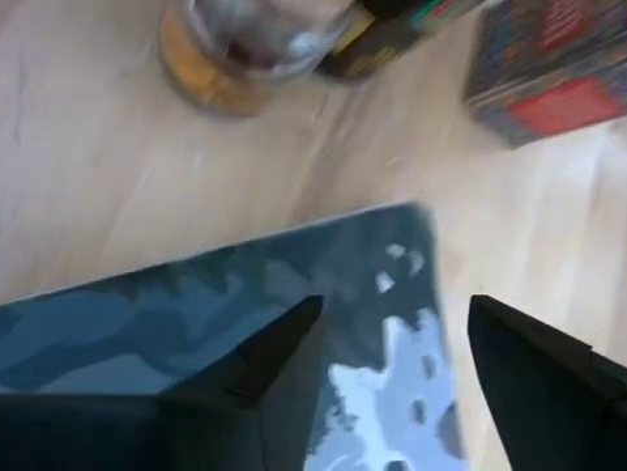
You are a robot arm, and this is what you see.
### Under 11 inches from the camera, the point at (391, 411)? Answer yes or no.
yes

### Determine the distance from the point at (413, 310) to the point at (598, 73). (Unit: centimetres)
11.5 centimetres

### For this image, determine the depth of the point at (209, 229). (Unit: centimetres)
14.8 centimetres

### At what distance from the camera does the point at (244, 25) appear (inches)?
4.0 inches

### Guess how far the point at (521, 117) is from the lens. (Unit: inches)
7.3 inches

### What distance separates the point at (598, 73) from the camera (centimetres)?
14.7 centimetres

